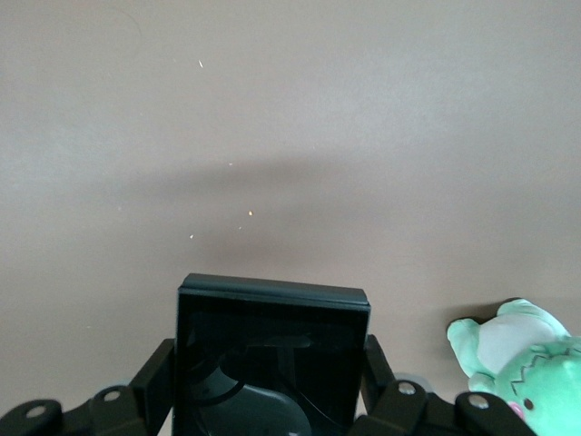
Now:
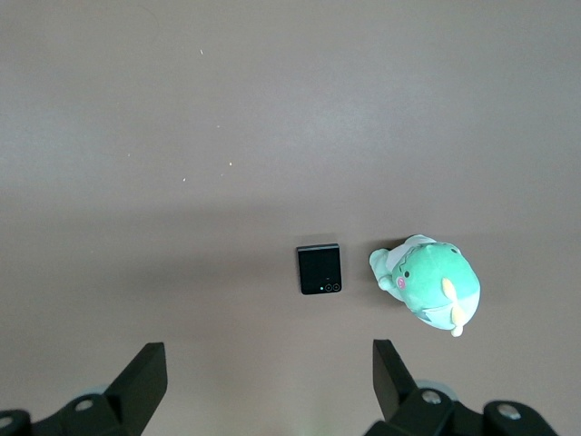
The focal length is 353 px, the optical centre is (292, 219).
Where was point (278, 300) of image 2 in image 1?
hidden
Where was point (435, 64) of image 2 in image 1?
[552, 45]
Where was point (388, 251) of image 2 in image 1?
[477, 325]
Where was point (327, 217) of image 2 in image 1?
[385, 277]
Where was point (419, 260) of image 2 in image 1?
[553, 387]
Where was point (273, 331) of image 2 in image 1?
hidden
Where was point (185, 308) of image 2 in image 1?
hidden
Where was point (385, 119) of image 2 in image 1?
[470, 137]
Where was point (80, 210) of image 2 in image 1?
[67, 275]
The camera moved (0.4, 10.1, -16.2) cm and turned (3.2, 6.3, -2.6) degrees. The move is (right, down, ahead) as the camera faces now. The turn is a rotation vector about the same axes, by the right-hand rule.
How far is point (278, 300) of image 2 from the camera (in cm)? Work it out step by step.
Match in image 1: hidden, so can't triangulate
Estimated depth ≈ 61.6 cm
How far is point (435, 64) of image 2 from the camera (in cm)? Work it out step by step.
Match in image 1: (552, 45)
Lens distortion: small
Corrected for the turn = (552, 45) rotated by (-3.2, -6.3, 2.6) degrees = (498, 90)
Shift in x = 498 − 435 = 63 px
Pixels from centre = 498 − 292 = 206 px
Depth = (focal length × move right − pixels from centre × move ahead) ÷ shift = (353 × 0.4 − 206 × (-16.2)) ÷ 63 = (141.2 − (-3337.2)) ÷ 63 = 3478.4 ÷ 63 = 55.2 cm
